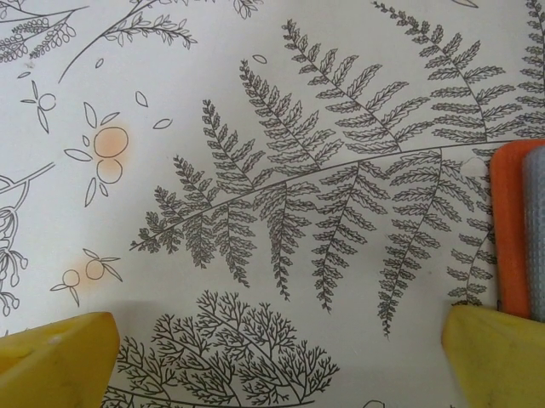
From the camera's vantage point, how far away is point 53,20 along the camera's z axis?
122mm

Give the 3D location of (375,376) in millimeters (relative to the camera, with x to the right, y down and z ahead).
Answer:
(29, 49, 95)

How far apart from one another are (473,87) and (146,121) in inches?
4.13

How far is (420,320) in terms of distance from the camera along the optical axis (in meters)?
0.095

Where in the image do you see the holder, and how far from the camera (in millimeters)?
[512,229], 89 millimeters

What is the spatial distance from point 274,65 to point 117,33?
5.9 centimetres

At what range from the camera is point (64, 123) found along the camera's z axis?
11.7cm

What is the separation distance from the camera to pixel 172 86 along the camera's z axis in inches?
4.43

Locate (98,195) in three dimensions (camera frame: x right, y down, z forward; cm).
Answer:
(-6.0, -0.3, 11.2)

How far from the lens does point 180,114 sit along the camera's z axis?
0.111 meters

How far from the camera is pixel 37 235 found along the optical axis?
0.373ft

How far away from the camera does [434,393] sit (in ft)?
0.303

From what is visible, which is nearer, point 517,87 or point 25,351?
point 25,351

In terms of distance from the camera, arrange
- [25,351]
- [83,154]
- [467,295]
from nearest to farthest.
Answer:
[25,351] < [467,295] < [83,154]

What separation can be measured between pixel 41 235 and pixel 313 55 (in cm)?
11.1

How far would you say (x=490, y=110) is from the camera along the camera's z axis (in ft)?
0.321

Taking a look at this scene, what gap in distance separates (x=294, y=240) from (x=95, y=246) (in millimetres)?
67

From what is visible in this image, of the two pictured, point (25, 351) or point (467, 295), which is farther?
point (467, 295)
